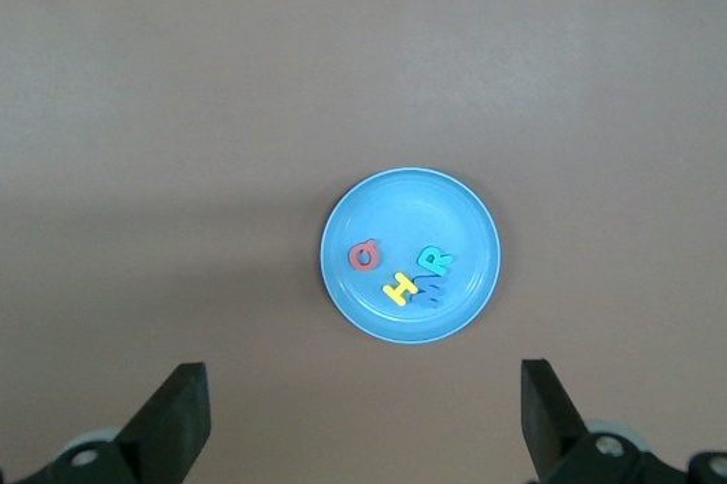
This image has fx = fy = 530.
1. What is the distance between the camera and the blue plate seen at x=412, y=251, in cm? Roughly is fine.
It's roughly 60 cm from the lens.
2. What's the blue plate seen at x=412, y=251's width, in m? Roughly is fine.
It's about 0.20 m across.
